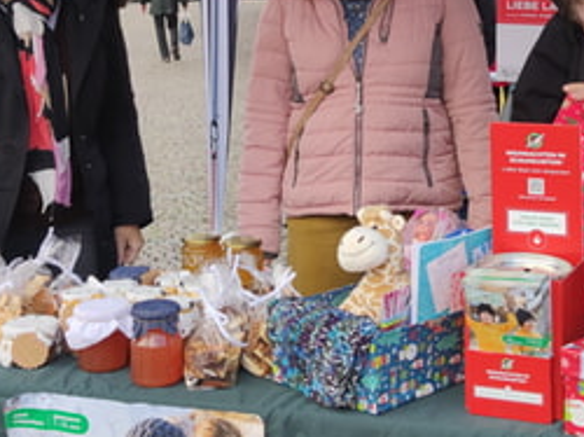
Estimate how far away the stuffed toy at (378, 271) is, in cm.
201.8
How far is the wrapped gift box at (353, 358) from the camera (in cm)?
196.4
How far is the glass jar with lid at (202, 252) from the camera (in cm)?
241.8
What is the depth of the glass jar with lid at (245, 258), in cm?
237.7
